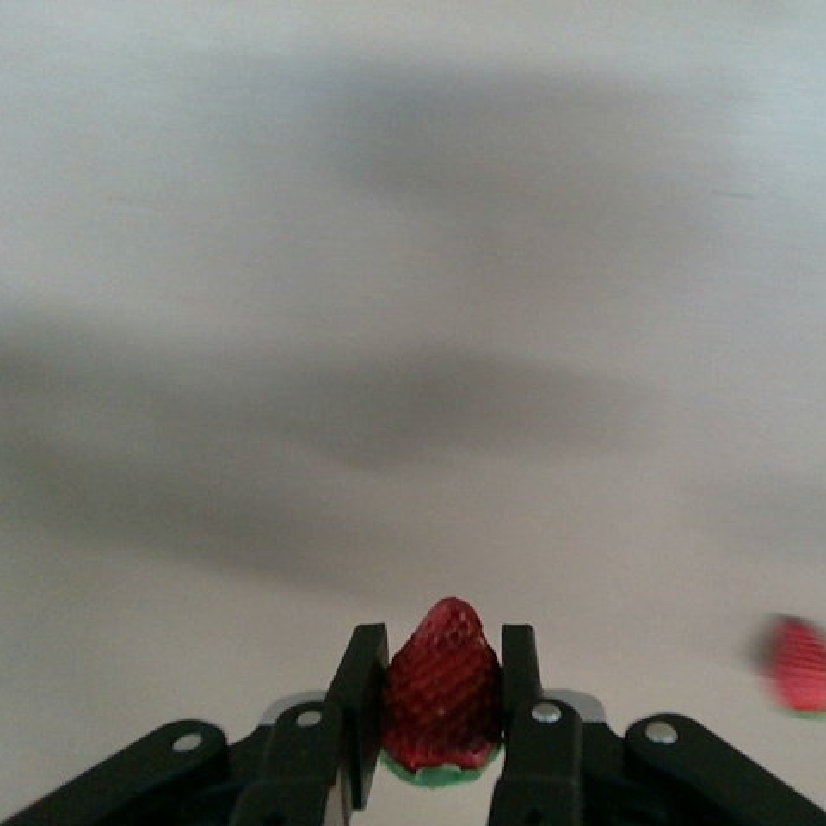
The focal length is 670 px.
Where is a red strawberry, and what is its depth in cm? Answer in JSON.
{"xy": [443, 684], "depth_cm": 13.8}
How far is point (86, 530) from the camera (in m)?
0.359
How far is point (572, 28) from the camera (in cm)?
21.4
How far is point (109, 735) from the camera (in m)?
0.430
